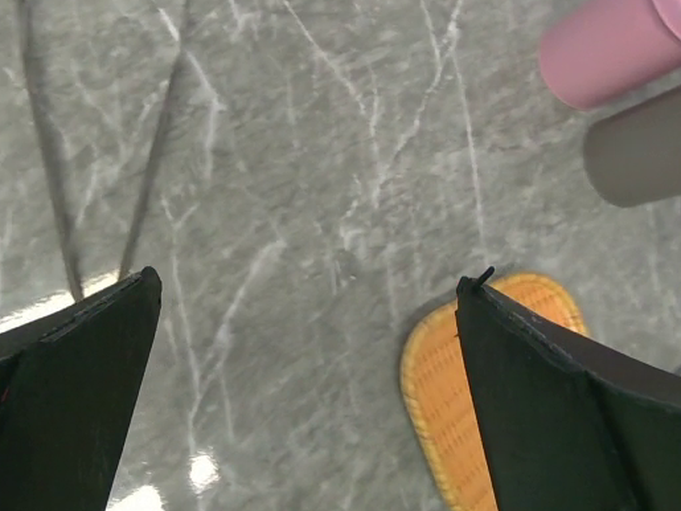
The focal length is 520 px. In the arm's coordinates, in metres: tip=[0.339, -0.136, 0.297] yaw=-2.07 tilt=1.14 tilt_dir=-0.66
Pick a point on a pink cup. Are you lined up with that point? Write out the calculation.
Pink cup: pixel (675, 8)
Where the gripper would land if it went straight down: (206, 322)
Error right in the picture ≈ 0.346 m
Error up in the picture ≈ 0.255 m
Picture right, in the arm's axes = (cos(yaw), sin(yaw)) = (cos(-2.07), sin(-2.07)) = (-0.479, -0.878)
Picture up, in the arm's axes = (-sin(yaw), cos(yaw)) = (0.878, -0.479)
Move = error right × picture right + error up × picture up = 0.346 × (-0.479, -0.878) + 0.255 × (0.878, -0.479) = (0.058, -0.426) m
New position = tip + move = (0.339, -0.136) + (0.058, -0.426) = (0.397, -0.562) m
Distance to move = √(0.058² + (-0.426)²) = 0.430 m
Lined up (within 0.02 m)? 0.430 ≥ 0.02, so no
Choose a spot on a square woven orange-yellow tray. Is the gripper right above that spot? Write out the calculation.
Square woven orange-yellow tray: pixel (437, 393)
Where the gripper would land if it went straight down: (206, 322)
Error right in the picture ≈ 0.197 m
Error up in the picture ≈ -0.058 m
Picture right, in the arm's axes = (cos(yaw), sin(yaw)) = (cos(-2.07), sin(-2.07)) = (-0.479, -0.878)
Picture up, in the arm's axes = (-sin(yaw), cos(yaw)) = (0.878, -0.479)
Move = error right × picture right + error up × picture up = 0.197 × (-0.479, -0.878) + (-0.058) × (0.878, -0.479) = (-0.145, -0.145) m
New position = tip + move = (0.339, -0.136) + (-0.145, -0.145) = (0.194, -0.281) m
Distance to move = √((-0.145)² + (-0.145)²) = 0.205 m
Lined up (within 0.02 m)? 0.205 ≥ 0.02, so no
